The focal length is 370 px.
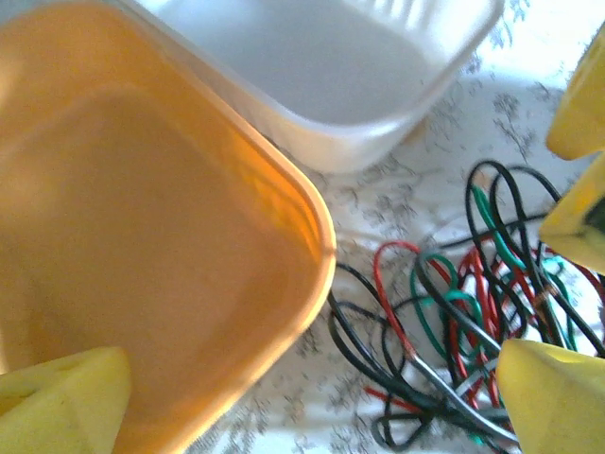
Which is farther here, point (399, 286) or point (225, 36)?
point (225, 36)

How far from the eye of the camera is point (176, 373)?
0.660 feet

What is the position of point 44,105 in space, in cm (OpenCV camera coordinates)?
(-18.5, -8.6, 25.8)

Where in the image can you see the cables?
(454, 322)

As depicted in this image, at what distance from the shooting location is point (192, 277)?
8.58 inches

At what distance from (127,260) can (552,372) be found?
0.217 m

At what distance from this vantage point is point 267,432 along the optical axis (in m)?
0.189

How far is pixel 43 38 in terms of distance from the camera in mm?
221

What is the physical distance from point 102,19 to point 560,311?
308 mm

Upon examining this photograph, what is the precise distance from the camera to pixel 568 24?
0.905ft

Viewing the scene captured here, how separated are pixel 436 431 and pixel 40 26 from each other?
12.44 inches

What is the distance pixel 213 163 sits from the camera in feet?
0.785

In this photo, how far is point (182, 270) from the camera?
219mm

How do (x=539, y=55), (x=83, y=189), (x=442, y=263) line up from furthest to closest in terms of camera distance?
(x=539, y=55) > (x=83, y=189) > (x=442, y=263)

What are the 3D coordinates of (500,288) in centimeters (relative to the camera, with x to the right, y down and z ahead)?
(10.6, 3.3, 19.8)

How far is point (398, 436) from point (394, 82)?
0.223 metres

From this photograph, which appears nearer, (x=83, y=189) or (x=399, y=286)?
(x=399, y=286)

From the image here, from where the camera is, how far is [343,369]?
199 mm
